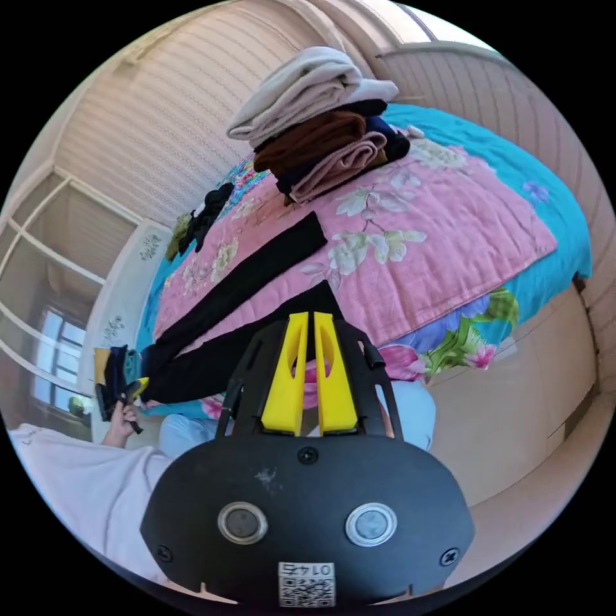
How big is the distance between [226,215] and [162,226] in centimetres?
174.1

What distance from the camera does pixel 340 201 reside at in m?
0.38

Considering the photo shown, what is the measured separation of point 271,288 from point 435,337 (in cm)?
33.7

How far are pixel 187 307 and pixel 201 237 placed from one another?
0.46 metres

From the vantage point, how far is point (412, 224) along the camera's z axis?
0.867 feet

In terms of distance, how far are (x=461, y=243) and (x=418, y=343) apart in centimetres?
17.1

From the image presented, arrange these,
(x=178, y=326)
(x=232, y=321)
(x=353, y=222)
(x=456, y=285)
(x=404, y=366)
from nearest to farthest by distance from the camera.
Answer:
1. (x=456, y=285)
2. (x=404, y=366)
3. (x=353, y=222)
4. (x=232, y=321)
5. (x=178, y=326)

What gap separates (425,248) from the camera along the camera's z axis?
238 mm

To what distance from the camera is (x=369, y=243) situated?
302 mm

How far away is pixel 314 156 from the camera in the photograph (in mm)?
348

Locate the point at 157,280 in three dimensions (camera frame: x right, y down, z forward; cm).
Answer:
(-150.4, -35.4, 139.3)

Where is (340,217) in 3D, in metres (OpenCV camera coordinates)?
(0.068, -0.218, 0.362)

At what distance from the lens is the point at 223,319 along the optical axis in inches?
18.87

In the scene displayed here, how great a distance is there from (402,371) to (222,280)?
54.8cm

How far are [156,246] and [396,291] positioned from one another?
244.2cm

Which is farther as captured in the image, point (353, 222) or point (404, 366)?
point (353, 222)

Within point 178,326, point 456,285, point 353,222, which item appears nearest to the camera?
point 456,285

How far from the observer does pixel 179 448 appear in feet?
1.39

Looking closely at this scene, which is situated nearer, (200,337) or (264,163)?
(264,163)

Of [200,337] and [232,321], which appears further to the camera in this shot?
[200,337]

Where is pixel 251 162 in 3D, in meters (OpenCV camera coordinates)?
(-0.469, -1.237, 1.098)

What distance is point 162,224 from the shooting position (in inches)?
66.50

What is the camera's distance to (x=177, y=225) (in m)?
1.29
